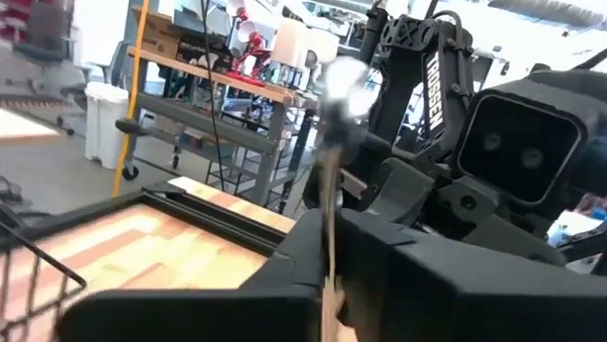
Query: What's the depth of the point at (128, 175) in this frame in m? Round it.
Result: 2.5 meters
Query: Is the point at (599, 114) at a shallower depth than the point at (277, 134)?
Result: yes
Query: Measured from the camera, is the point at (429, 111) farther than the point at (150, 49)?
Result: no
Query: camera to the point at (328, 53) distance pls
(in m) Round it.
Result: 2.3 meters
Query: Where along the depth axis is the point at (250, 57), counting from the camera in m? Round it.
Result: 2.1 meters
Query: Using depth, how far is the point at (250, 57) from the point at (599, 114) in m? Round it.
Result: 2.1 meters
